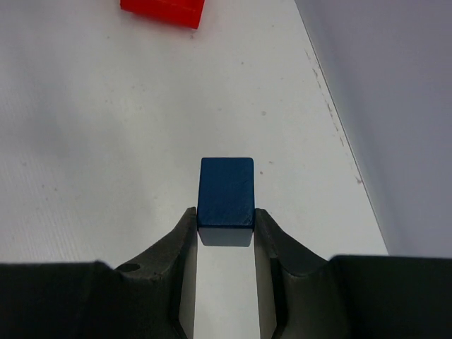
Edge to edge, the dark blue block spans 2.7 centimetres.
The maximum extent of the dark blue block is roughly 4.7 centimetres.
